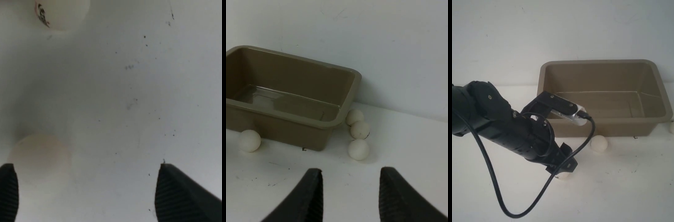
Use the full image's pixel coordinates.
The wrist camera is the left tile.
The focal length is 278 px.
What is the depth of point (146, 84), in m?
0.22
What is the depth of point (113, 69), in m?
0.22
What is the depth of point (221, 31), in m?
0.25
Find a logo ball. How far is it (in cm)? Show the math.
Position in the image: (60, 12)
Opposite edges: (35, 16), (85, 16)
Apparent size = 85 - 35 = 50 px
Real size ~ 3.4 cm
Depth = focal length * real size / apparent size = 278 * 3.4 / 50 = 18.9 cm
